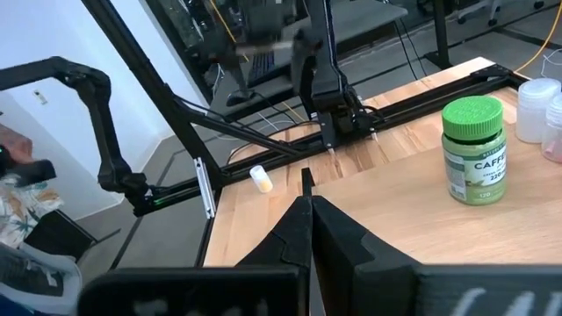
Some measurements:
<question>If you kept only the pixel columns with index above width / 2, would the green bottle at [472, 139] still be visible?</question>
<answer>yes</answer>
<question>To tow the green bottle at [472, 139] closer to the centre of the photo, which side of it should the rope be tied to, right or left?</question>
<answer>left</answer>
